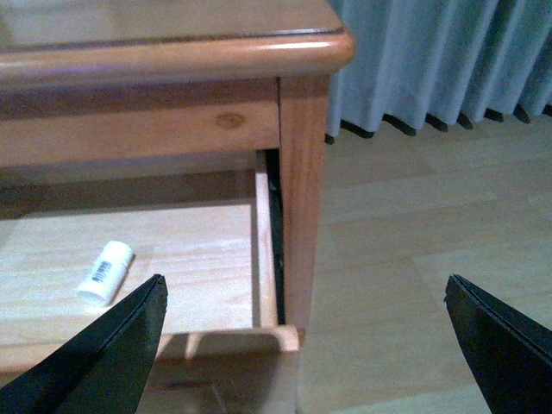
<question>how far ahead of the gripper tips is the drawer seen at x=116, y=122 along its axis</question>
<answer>Roughly 191 millimetres</answer>
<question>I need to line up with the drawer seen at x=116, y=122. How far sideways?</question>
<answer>135 millimetres to the left</answer>
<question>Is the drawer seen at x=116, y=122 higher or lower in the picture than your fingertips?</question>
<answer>Higher</answer>
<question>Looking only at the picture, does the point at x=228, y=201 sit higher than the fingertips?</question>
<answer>Yes</answer>
